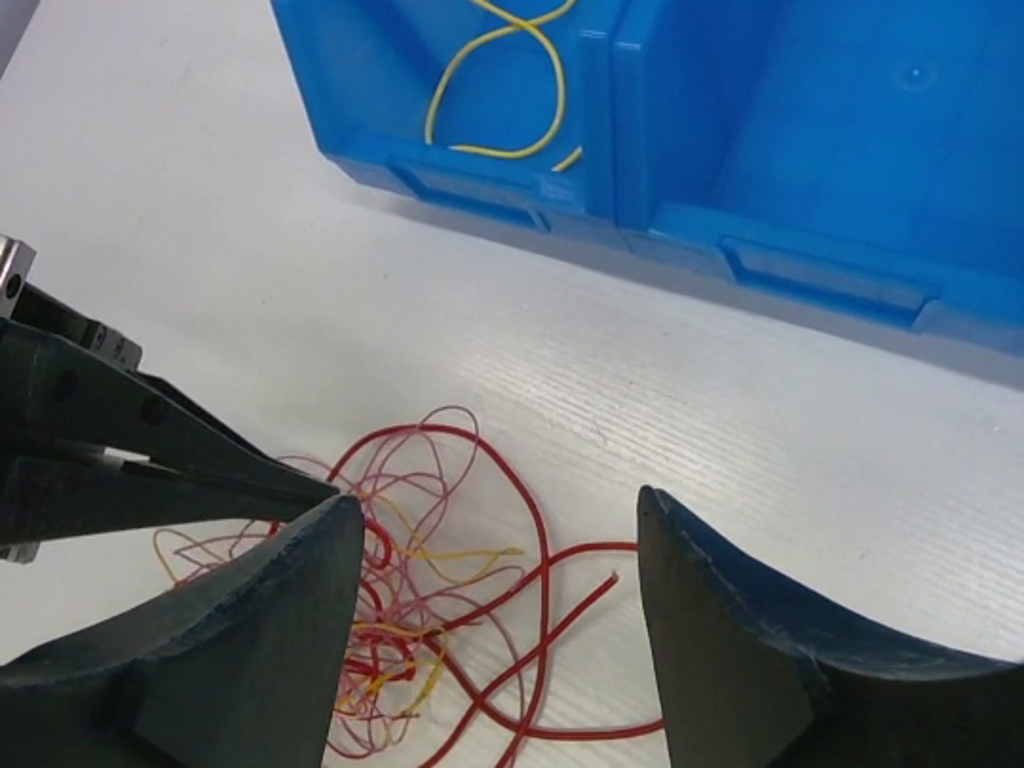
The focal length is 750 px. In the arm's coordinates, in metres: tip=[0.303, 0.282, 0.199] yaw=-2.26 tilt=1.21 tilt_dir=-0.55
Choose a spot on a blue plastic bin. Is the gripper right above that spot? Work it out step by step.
Blue plastic bin: pixel (882, 135)
Spot straight below the gripper: (667, 579)
Error right in the image: about 0.105 m
Error up in the image: about 0.173 m
Image right, in the arm's axes = (cos(yaw), sin(yaw)) = (cos(-2.26), sin(-2.26)) = (-0.636, -0.772)
Image up, in the arm's axes = (-sin(yaw), cos(yaw)) = (0.772, -0.636)
Move = error right * image right + error up * image up = 0.105 * (-0.636, -0.772) + 0.173 * (0.772, -0.636) = (0.067, -0.191) m
New position = tip + move = (0.303, 0.282) + (0.067, -0.191) = (0.370, 0.091) m
Length of the move = sqrt(0.067^2 + (-0.191)^2) = 0.202 m
Lined up (within 0.02 m)? 0.202 >= 0.02, so no
